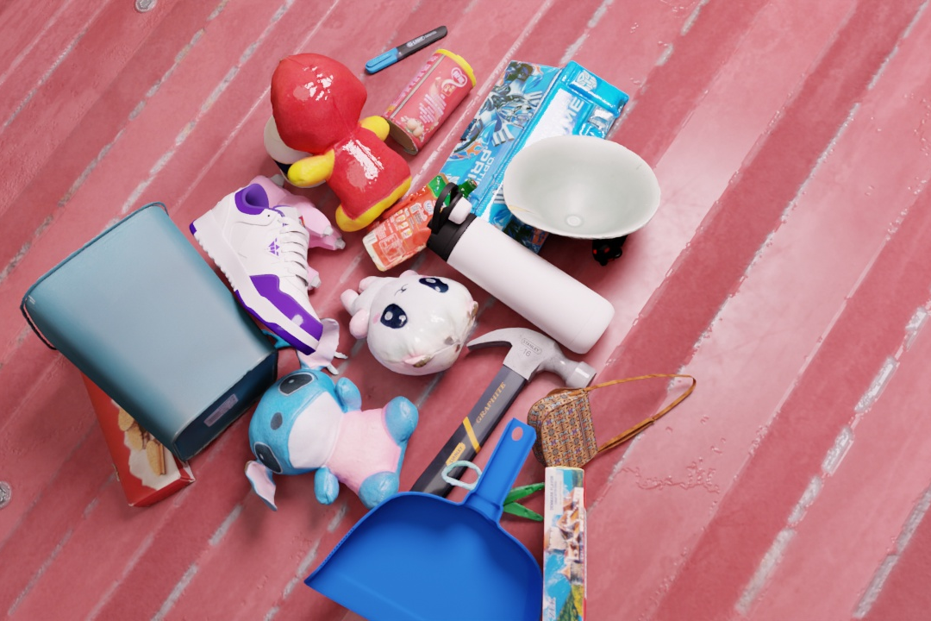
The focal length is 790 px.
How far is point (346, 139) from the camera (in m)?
0.897
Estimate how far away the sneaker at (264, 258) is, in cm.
90.4
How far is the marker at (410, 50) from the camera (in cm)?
107.7
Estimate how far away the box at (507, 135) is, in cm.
97.5
